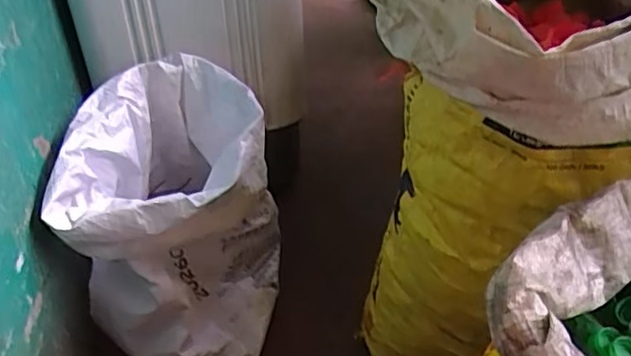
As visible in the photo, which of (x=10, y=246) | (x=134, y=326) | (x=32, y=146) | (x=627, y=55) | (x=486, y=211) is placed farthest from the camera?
(x=134, y=326)

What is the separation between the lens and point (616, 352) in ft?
1.517

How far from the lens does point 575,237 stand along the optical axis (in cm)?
47.2

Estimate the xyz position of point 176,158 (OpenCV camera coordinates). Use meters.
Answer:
(-0.222, -0.031, 0.994)

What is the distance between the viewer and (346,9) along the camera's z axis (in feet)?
6.449

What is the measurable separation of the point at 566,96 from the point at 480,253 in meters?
0.262

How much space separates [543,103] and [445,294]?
32.7 centimetres

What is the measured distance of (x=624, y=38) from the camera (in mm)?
381

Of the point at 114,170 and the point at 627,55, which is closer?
the point at 627,55

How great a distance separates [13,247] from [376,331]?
47.6 cm

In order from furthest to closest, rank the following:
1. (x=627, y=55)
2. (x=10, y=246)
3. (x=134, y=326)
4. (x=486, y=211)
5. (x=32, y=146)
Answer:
(x=134, y=326) → (x=32, y=146) → (x=10, y=246) → (x=486, y=211) → (x=627, y=55)

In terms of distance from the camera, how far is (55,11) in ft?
2.753

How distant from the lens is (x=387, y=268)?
31.97 inches

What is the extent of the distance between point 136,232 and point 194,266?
7.77 inches

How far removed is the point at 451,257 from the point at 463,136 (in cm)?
14.9

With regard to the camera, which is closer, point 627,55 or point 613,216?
point 627,55

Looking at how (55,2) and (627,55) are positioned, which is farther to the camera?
(55,2)

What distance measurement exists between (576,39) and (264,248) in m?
0.721

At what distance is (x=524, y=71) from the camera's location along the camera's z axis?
1.333 feet

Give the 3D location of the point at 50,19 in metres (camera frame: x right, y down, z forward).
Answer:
(-0.343, -0.206, 0.824)

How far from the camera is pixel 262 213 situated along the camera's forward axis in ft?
3.171

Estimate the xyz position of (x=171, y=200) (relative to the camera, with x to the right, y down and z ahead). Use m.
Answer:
(-0.178, 0.029, 0.765)

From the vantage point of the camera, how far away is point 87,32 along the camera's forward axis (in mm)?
882
